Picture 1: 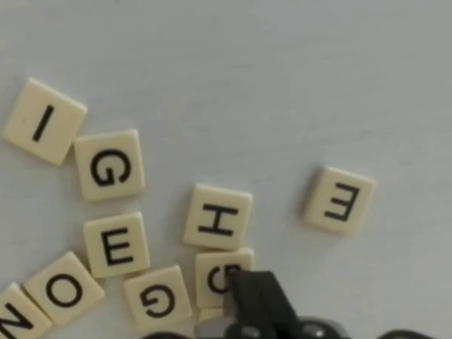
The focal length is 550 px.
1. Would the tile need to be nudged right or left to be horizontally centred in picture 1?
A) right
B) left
A) right
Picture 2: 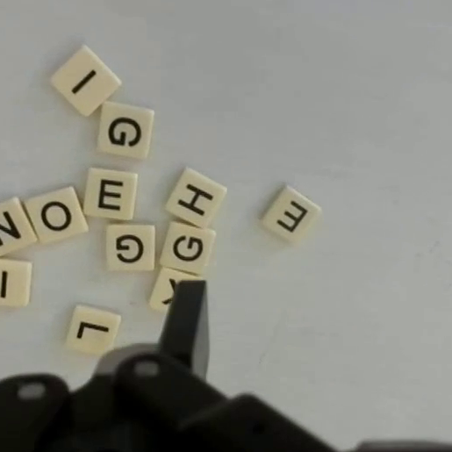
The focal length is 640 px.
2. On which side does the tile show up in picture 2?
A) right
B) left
B) left
